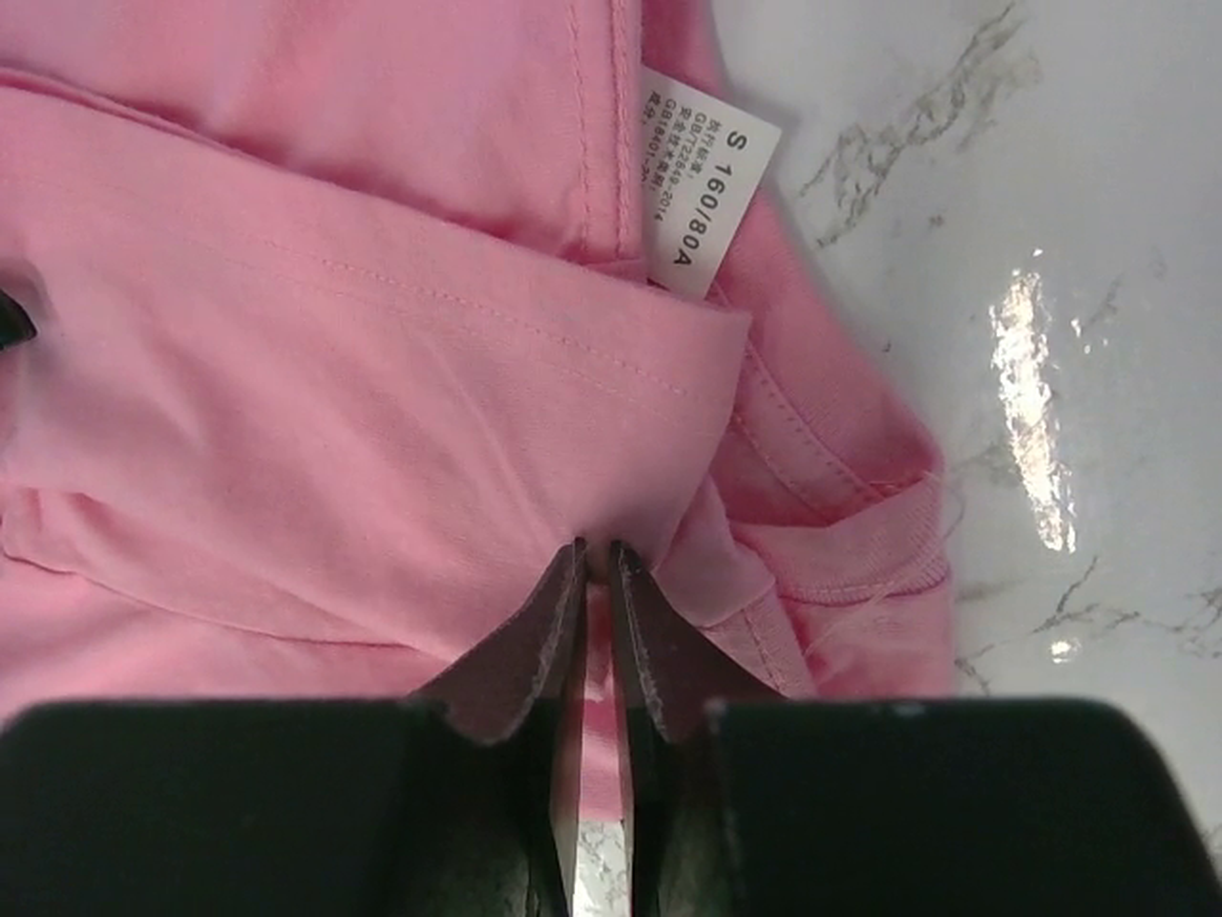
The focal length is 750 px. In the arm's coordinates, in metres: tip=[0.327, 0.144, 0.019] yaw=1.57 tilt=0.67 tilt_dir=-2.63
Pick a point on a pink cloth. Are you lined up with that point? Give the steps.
Pink cloth: at (354, 362)
Spot straight below the gripper: (597, 565)
Error right in the image ≈ -0.049 m
Error up in the image ≈ 0.039 m
Image right, in the arm's axes = (cos(yaw), sin(yaw)) = (cos(1.57), sin(1.57)) = (0.001, 1.000)
Image up, in the arm's axes = (-sin(yaw), cos(yaw)) = (-1.000, 0.001)
Move = error right × image right + error up × image up = -0.049 × (0.001, 1.000) + 0.039 × (-1.000, 0.001) = (-0.039, -0.049) m
Target = tip + move = (0.327, 0.144) + (-0.039, -0.049) = (0.288, 0.095) m
Distance to move = √((-0.039)² + (-0.049)²) = 0.063 m
Lined up (within 0.02 m)? 0.063 ≥ 0.02, so no
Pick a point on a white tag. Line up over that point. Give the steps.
White tag: at (707, 148)
Spot straight below the gripper: (597, 565)
Error right in the image ≈ 0.020 m
Error up in the image ≈ 0.077 m
Image right, in the arm's axes = (cos(yaw), sin(yaw)) = (cos(1.57), sin(1.57)) = (0.001, 1.000)
Image up, in the arm's axes = (-sin(yaw), cos(yaw)) = (-1.000, 0.001)
Move = error right × image right + error up × image up = 0.020 × (0.001, 1.000) + 0.077 × (-1.000, 0.001) = (-0.077, 0.020) m
Target = tip + move = (0.327, 0.144) + (-0.077, 0.020) = (0.250, 0.164) m
Distance to move = √((-0.077)² + 0.020²) = 0.080 m
Lined up before moving (within 0.02 m)? 0.080 ≥ 0.02, so no
